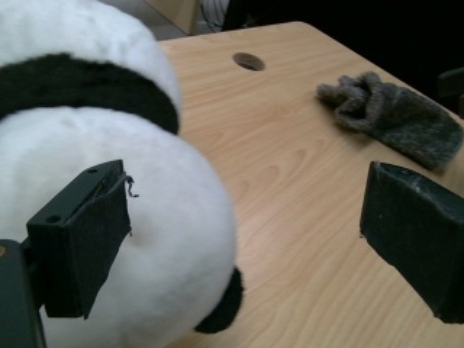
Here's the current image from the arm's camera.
### i wonder if the grey cloth is wider than 100mm
A. Yes
B. No
B.

### In the real world, how long is the grey cloth?
A. 167mm
B. 110mm
C. 254mm
A.

